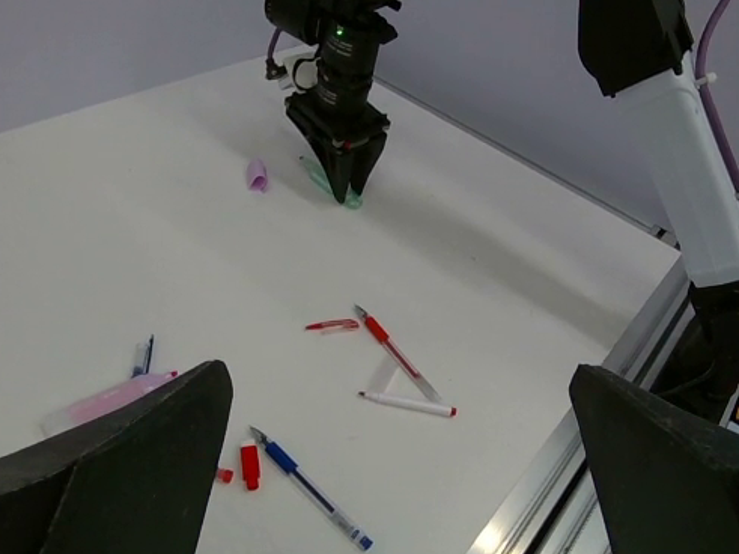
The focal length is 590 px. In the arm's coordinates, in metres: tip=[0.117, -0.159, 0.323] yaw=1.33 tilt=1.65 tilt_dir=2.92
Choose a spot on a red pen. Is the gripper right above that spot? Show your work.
Red pen: at (369, 319)
Going straight down, the gripper lands: below the image
Offset right in the image ~ 0.014 m
Offset up in the image ~ 0.307 m
Image right, in the arm's axes = (cos(yaw), sin(yaw)) = (cos(1.33), sin(1.33)) = (0.238, 0.971)
Image up, in the arm's axes = (-sin(yaw), cos(yaw)) = (-0.971, 0.238)
Move = offset right * image right + offset up * image up = 0.014 * (0.238, 0.971) + 0.307 * (-0.971, 0.238) = (-0.295, 0.087) m
New position = tip + move = (0.117, -0.159) + (-0.295, 0.087) = (-0.178, -0.072) m
Distance to move = sqrt((-0.295)**2 + 0.087**2) = 0.308 m
Lined up (within 0.02 m)? 0.308 >= 0.02, so no
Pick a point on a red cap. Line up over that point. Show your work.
Red cap: at (249, 450)
Going straight down, the gripper lands: below the image
Offset right in the image ~ -0.072 m
Offset up in the image ~ 0.149 m
Image right, in the arm's axes = (cos(yaw), sin(yaw)) = (cos(1.33), sin(1.33)) = (0.238, 0.971)
Image up, in the arm's axes = (-sin(yaw), cos(yaw)) = (-0.971, 0.238)
Move = offset right * image right + offset up * image up = -0.072 * (0.238, 0.971) + 0.149 * (-0.971, 0.238) = (-0.162, -0.034) m
New position = tip + move = (0.117, -0.159) + (-0.162, -0.034) = (-0.045, -0.193) m
Distance to move = sqrt((-0.162)**2 + (-0.034)**2) = 0.166 m
Lined up before moving (within 0.02 m)? 0.166 >= 0.02, so no
